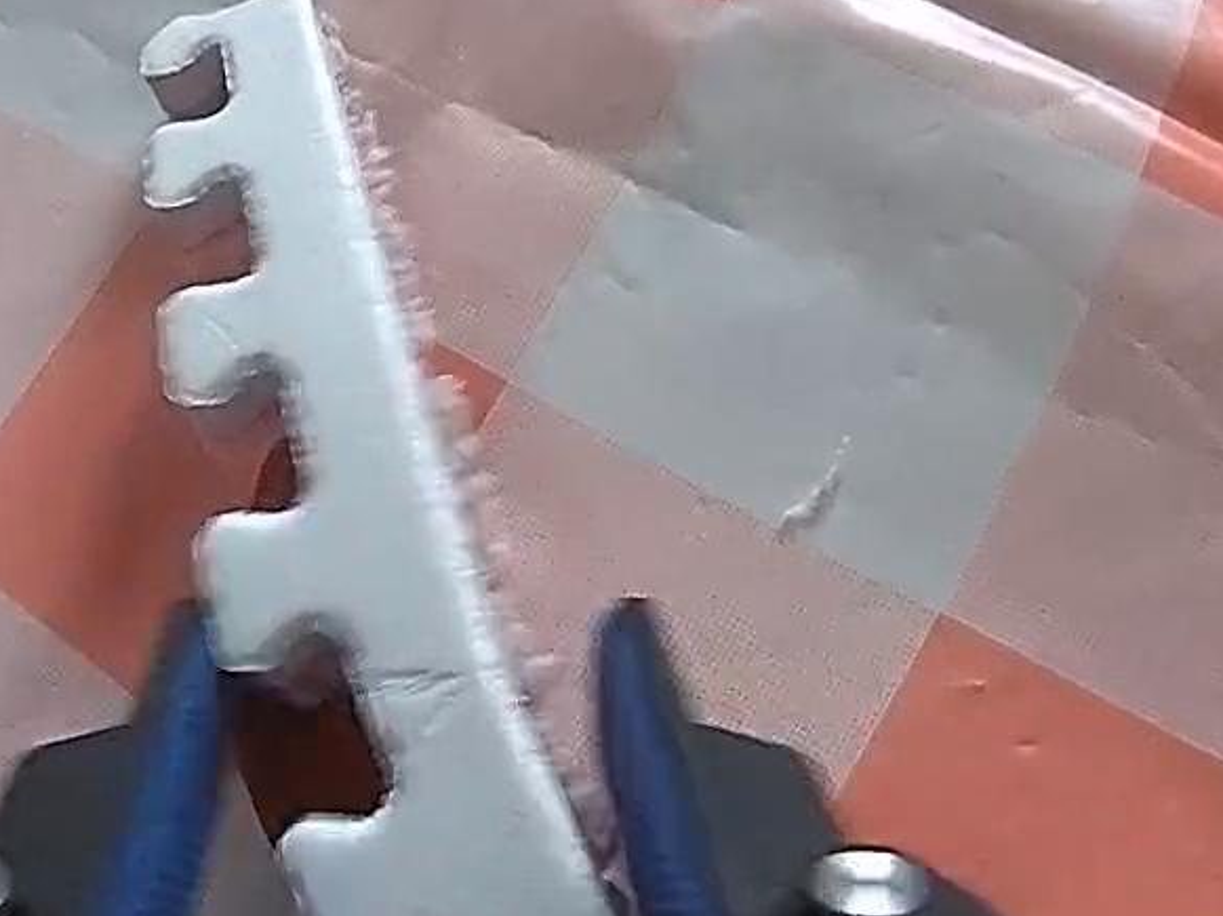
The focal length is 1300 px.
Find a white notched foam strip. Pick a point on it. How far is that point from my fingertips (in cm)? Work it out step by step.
Where the fingertips would meet: pixel (430, 680), depth ≈ 12.9 cm
White notched foam strip: pixel (472, 862), depth ≈ 9.7 cm
Ahead = object depth - fingertip depth = 9.7 - 12.9 = -3.2 cm
Right of the fingertips ≈ 0.3 cm
Down from the fingertips ≈ 0.6 cm
Straight-line distance = sqrt(ahead^2 + right^2 + down^2) = sqrt((-3.2)^2 + 0.3^2 + 0.6^2) = 3.3 cm
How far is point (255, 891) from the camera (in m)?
0.135
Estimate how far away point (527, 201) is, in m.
0.163
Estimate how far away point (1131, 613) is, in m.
0.125
